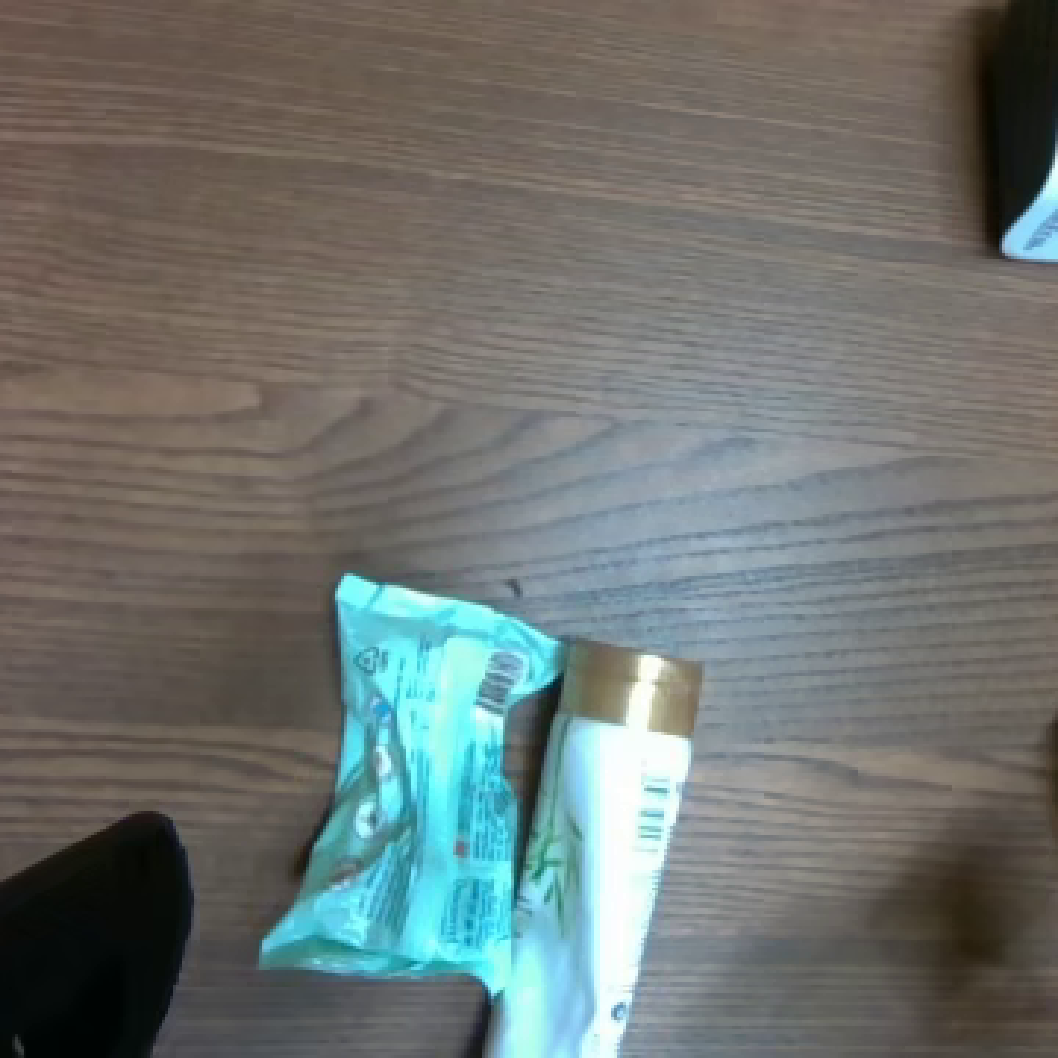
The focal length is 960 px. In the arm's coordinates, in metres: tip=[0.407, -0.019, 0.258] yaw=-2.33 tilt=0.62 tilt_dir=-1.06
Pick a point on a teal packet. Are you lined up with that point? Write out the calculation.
Teal packet: pixel (398, 912)
Spot straight below the gripper: (522, 719)
Gap right in the picture ≈ -0.025 m
Gap up in the picture ≈ -0.001 m
Picture right, in the arm's axes = (cos(yaw), sin(yaw)) = (cos(-2.33), sin(-2.33)) = (-0.688, -0.725)
Picture up, in the arm's axes = (-sin(yaw), cos(yaw)) = (0.725, -0.688)
Move = gap right × picture right + gap up × picture up = -0.025 × (-0.688, -0.725) + (-0.001) × (0.725, -0.688) = (0.016, 0.019) m
Target = tip + move = (0.407, -0.019) + (0.016, 0.019) = (0.423, 0.000) m
Length of the move = √(0.016² + 0.019²) = 0.025 m
Lined up (within 0.02 m)? 0.025 ≥ 0.02, so no
